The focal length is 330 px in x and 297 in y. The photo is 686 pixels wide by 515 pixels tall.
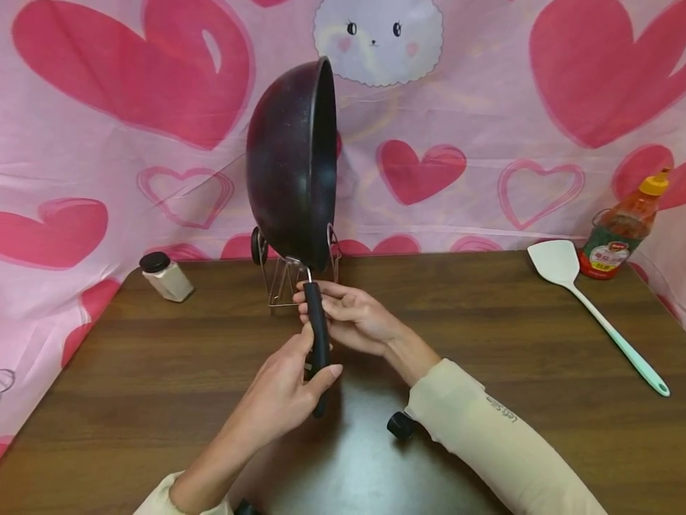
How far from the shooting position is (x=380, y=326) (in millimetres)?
396

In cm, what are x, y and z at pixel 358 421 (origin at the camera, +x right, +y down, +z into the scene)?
(2.2, 25.3, 46.2)

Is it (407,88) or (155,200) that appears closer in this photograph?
(407,88)

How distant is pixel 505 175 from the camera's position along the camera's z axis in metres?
0.56

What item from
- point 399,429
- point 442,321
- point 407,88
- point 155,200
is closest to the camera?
point 399,429

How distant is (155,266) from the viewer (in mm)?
587

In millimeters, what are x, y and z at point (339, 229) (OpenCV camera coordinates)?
(-7, -63, 681)

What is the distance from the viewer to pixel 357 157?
23.47 inches

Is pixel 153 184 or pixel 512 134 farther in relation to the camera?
pixel 153 184

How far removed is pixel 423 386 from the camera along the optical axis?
36.2 centimetres

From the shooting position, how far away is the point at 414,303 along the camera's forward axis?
0.59 m

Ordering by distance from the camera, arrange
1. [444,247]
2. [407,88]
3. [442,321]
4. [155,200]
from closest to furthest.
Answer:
[407,88] < [442,321] < [155,200] < [444,247]

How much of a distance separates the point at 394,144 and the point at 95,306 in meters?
0.63

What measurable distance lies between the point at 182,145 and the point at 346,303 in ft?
1.23

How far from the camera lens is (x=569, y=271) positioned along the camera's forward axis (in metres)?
0.58

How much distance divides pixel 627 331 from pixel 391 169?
49.5 cm

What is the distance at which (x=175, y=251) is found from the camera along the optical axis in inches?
28.56

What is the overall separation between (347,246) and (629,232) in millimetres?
502

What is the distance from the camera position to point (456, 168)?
1.878 feet

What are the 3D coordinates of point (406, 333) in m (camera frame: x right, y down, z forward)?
(0.079, 0.105, 0.406)

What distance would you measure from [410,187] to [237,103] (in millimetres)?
319

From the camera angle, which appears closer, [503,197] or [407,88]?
[407,88]

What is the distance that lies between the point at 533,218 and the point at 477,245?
4.74 inches
